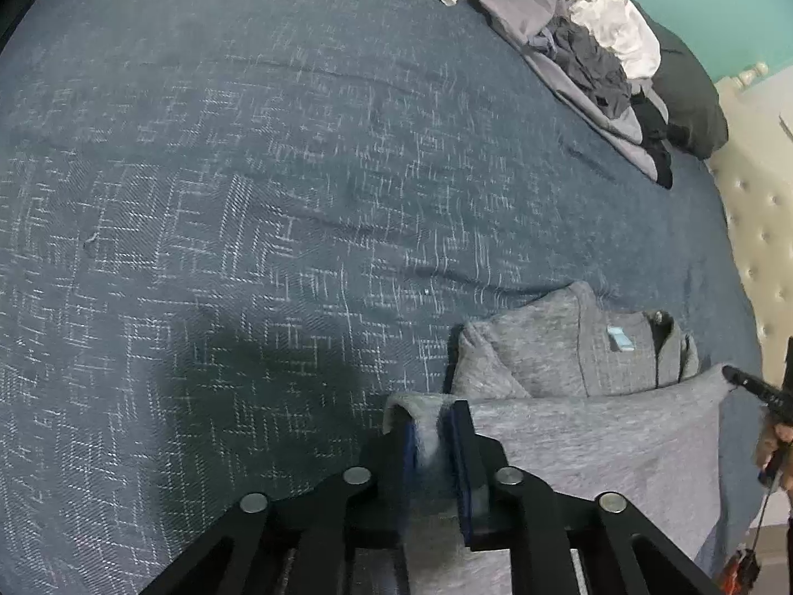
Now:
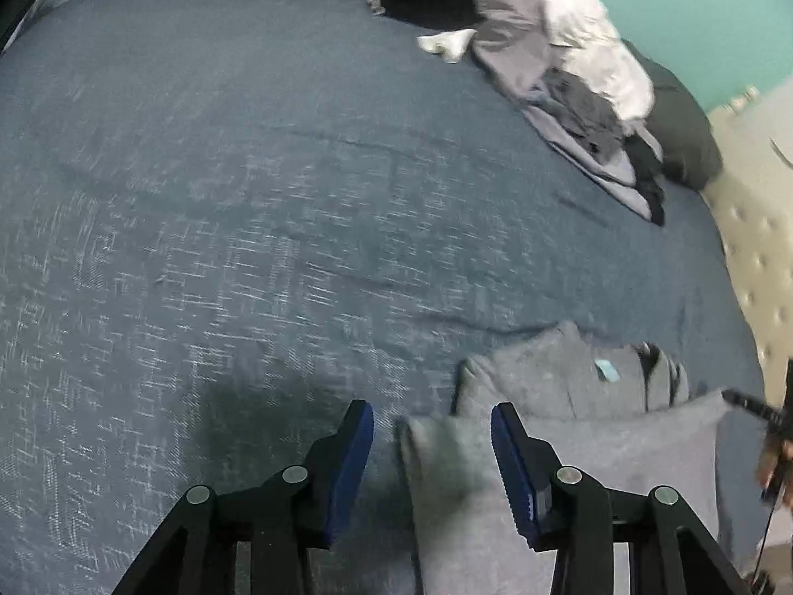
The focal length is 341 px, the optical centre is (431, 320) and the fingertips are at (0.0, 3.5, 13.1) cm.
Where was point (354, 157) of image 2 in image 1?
[332, 88]
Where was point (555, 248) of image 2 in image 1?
[563, 198]
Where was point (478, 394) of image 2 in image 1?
[477, 368]
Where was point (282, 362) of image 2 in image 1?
[231, 332]
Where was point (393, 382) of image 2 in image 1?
[372, 354]
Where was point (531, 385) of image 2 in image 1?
[540, 356]
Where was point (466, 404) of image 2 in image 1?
[463, 380]
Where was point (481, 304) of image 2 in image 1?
[482, 257]
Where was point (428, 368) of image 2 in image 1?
[417, 335]
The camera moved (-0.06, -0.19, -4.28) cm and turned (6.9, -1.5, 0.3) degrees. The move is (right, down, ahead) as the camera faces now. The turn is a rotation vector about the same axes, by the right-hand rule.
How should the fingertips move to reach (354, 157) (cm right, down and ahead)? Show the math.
Match in image 1: (332, 88)
Lens distortion: too large to triangulate
Estimated depth ~ 24.1 cm
Right of the camera ~ -6.0 cm
Down from the camera ~ -12.7 cm
Offset = (right, down, depth) - fingertips = (-6.0, -12.7, 24.1) - (0.0, 3.5, 13.1) = (-6.0, -16.2, 11.0) cm
Between the fingers? no
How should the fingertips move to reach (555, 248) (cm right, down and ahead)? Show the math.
Match in image 1: (563, 198)
Lens distortion: too large to triangulate
Estimated depth ~ 33.1 cm
Right of the camera ~ 12.8 cm
Down from the camera ~ -7.4 cm
Offset = (right, down, depth) - fingertips = (12.8, -7.4, 33.1) - (0.0, 3.5, 13.1) = (12.8, -10.9, 20.0) cm
Between the fingers? no
